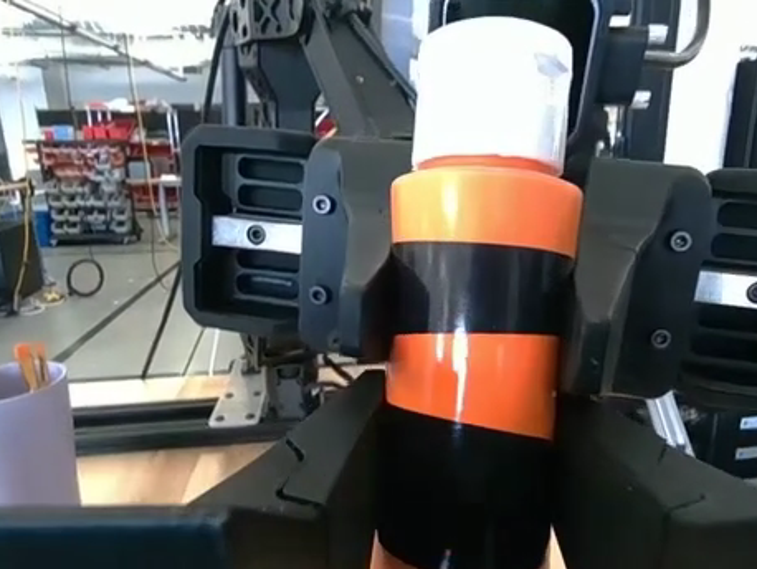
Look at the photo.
Query: If the photo were mistakenly rotated 180 degrees and then flipped top-to-bottom, which side of centre would the white cap at column 495, row 63 be on, left or right?
Result: Left.
Query: A card covers exactly one half of the image, right or left. Which half must it be if the white cap at column 495, row 63 is showing?
Result: Left.
